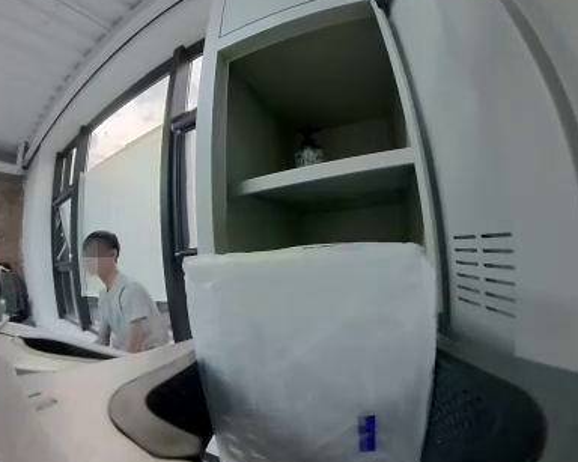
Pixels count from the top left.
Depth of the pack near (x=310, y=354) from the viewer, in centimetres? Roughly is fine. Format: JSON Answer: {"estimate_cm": 7}
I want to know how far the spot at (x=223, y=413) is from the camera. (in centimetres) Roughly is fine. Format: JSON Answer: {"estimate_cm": 7}
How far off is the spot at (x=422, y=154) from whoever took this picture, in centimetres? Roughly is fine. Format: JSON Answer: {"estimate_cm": 19}
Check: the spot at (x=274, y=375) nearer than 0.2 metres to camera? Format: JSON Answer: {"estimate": true}
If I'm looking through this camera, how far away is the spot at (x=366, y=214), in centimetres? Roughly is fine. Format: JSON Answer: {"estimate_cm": 56}
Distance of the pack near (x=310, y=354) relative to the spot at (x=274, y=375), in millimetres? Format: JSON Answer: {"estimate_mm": 15}
